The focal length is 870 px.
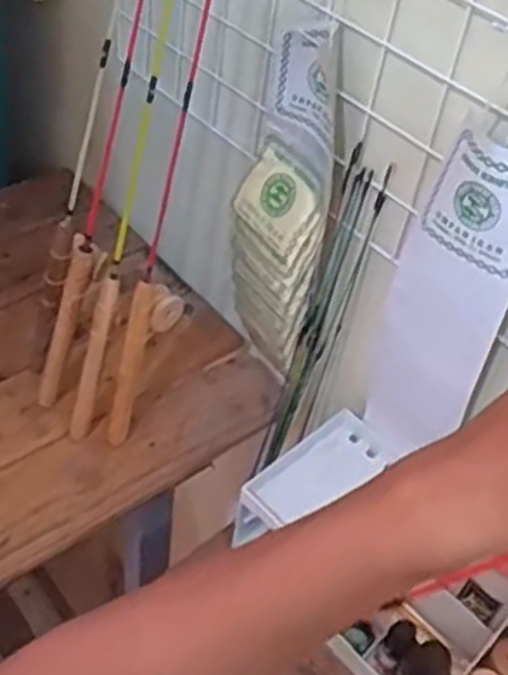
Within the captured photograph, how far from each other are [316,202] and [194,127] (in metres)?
0.206

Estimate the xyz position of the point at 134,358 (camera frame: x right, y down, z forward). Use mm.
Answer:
(-105, 18, 770)

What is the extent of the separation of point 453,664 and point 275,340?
0.316 m

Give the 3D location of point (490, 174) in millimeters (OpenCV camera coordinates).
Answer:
(156, -109, 572)

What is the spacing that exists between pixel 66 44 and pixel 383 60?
453 mm

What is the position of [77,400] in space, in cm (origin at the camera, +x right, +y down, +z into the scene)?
(-16.3, 5.7, 81.4)

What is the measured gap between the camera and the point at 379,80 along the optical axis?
2.173 feet

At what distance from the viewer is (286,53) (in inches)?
27.17

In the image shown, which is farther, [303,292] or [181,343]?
[181,343]

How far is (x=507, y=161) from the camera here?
0.563m

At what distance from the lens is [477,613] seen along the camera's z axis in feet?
2.509

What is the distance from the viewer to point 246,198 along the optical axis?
779mm

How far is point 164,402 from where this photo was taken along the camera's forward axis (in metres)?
0.864

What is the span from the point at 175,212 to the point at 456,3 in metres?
0.453

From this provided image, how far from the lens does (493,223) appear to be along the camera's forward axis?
59.3cm

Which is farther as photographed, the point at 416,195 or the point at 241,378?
the point at 241,378

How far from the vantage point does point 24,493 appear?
77.8 cm

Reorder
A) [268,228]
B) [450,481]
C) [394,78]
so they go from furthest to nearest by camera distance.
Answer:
[268,228]
[394,78]
[450,481]

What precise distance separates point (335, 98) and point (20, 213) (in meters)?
0.478

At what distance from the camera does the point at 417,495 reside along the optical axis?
0.285 m

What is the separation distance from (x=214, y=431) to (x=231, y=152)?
10.69 inches

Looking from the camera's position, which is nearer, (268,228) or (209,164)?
(268,228)

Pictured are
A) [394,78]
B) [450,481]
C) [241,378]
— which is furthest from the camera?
[241,378]
